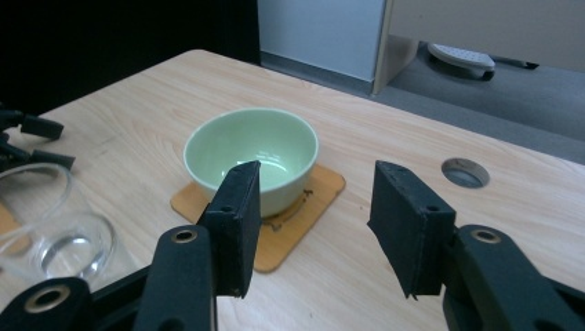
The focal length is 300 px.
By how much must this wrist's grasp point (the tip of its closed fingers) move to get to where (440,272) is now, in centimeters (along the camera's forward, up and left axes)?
(-3.9, -2.0, -2.8)

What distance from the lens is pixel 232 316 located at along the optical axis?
0.23 metres

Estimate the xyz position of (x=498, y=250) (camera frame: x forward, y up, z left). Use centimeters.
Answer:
(6.3, -1.8, -4.4)

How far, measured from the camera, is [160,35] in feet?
4.40

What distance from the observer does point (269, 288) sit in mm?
243

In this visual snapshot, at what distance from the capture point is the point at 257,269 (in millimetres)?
253

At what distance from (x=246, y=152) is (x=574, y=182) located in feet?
1.16

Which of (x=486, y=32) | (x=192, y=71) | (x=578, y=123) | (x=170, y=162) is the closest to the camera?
(x=170, y=162)

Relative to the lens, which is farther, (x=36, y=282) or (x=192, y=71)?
(x=192, y=71)

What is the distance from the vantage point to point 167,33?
4.488 feet

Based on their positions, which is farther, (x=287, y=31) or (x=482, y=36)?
(x=287, y=31)

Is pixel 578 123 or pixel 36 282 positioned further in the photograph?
pixel 578 123

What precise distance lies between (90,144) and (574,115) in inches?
75.43

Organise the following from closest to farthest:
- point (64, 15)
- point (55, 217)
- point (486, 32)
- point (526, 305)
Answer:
1. point (526, 305)
2. point (55, 217)
3. point (64, 15)
4. point (486, 32)

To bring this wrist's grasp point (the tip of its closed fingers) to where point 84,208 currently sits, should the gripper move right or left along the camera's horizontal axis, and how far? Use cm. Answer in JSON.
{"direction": "left", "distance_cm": 16.2}

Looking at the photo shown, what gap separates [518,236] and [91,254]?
359 mm

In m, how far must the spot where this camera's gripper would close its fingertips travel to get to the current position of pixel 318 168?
0.23

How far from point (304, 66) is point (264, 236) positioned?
64.47 inches

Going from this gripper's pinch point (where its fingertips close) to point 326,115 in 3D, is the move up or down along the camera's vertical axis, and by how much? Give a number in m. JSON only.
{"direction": "up", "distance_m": 0.078}

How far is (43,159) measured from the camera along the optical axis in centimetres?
32.0

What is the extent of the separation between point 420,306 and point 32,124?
477mm

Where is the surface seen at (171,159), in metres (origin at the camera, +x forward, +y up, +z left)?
(0.367, 0.007, 0.147)

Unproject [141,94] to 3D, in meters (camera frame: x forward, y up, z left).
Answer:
(0.488, 0.116, 0.246)

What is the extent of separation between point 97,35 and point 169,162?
3.510 feet

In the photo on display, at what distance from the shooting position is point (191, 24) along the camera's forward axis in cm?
145.8

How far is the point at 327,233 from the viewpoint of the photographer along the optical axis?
0.920 ft

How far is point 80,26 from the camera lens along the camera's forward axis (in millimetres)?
1062
